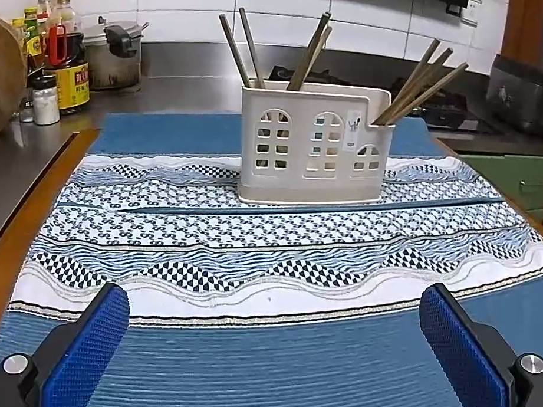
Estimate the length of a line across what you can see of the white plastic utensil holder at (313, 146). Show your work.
True size: about 18.7 cm
Opposite edges: (242, 141), (389, 148)
Size in pixels = sqrt((389 - 242)^2 + (148 - 141)^2) = 147 px
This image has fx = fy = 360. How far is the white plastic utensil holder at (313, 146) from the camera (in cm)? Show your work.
Depth = focal length * true size / size in pixels = 360 * 18.7 / 147 = 45.8 cm
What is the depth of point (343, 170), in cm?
45.2
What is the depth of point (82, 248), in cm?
34.7
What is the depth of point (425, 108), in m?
1.056
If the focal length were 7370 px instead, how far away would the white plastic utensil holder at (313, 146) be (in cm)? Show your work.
Depth = focal length * true size / size in pixels = 7370 * 18.7 / 147 = 937.5 cm
